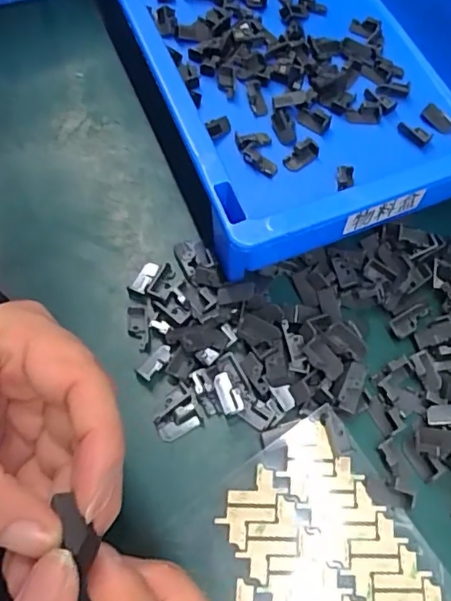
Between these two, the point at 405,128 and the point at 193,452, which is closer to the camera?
the point at 193,452

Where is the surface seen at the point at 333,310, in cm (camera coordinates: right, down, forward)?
(6.2, 0.4, 30.4)

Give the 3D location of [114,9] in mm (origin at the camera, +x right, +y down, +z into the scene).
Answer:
(-79, -217, 400)

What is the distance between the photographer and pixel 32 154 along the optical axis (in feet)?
1.157

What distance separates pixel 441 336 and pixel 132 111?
0.247 m

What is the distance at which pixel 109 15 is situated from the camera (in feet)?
1.320

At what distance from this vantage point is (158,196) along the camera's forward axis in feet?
1.120

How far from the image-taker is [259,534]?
261 mm

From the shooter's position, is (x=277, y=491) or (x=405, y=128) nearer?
(x=277, y=491)

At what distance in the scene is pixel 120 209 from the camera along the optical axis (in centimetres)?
33.7

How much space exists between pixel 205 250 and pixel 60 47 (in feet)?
0.655

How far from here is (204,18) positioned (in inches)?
14.83

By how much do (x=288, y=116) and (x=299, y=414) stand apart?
181mm

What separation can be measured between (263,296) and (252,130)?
112 millimetres

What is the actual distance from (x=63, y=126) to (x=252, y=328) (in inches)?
7.45

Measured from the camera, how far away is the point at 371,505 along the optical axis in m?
0.263

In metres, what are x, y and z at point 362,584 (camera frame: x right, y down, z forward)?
(0.063, 0.124, 0.254)

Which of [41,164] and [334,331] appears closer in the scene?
[334,331]

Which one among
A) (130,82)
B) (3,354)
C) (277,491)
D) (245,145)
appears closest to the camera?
(3,354)

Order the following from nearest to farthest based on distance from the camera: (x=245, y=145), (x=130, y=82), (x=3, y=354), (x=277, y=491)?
(x=3, y=354)
(x=277, y=491)
(x=245, y=145)
(x=130, y=82)

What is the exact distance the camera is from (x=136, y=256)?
321 mm

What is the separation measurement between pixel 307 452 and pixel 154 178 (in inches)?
7.38

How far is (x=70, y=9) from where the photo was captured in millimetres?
401
